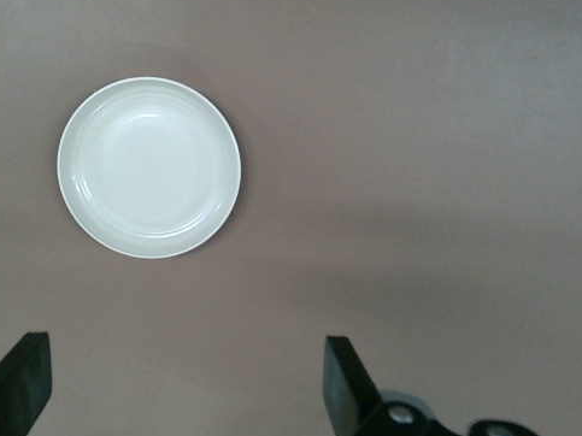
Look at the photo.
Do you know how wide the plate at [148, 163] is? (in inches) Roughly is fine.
8
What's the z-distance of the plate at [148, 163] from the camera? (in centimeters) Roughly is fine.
52
